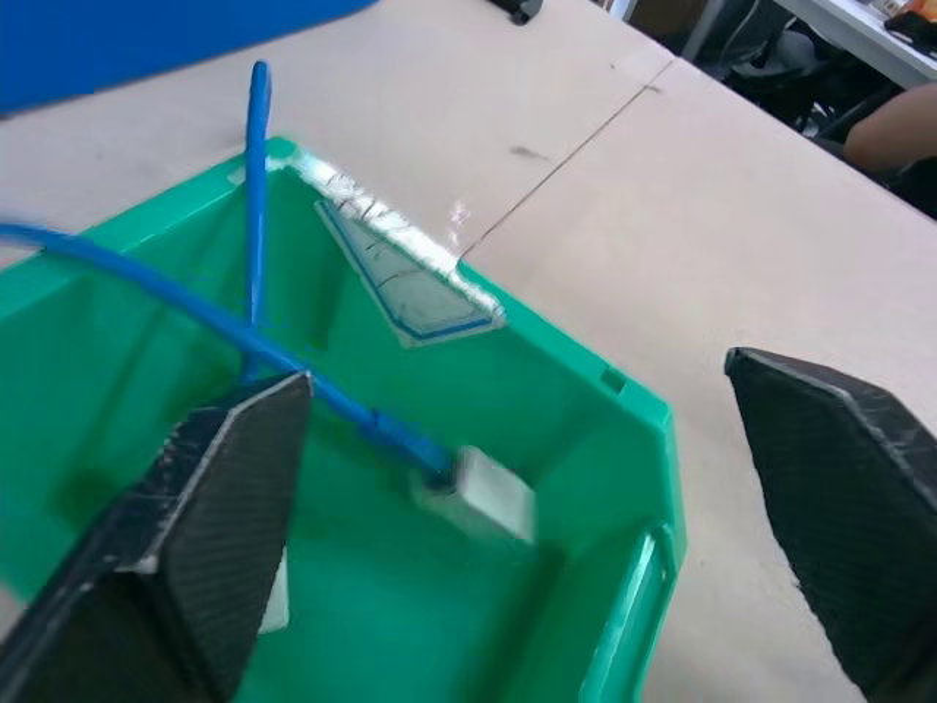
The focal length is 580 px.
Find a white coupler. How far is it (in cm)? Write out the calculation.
Position in the image: (492, 498)
Opposite edges: (459, 528), (501, 464)
Span in pixels = sqrt((501 - 459)^2 + (528 - 464)^2) = 77 px
True span: about 2.6 cm
Distance from the camera = focal length * true span / span in pixels = 580 * 2.6 / 77 = 19.6 cm
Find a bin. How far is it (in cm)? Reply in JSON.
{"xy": [644, 482], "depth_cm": 16.4}
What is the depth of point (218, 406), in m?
0.07
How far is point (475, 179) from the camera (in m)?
0.34
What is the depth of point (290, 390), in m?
0.09
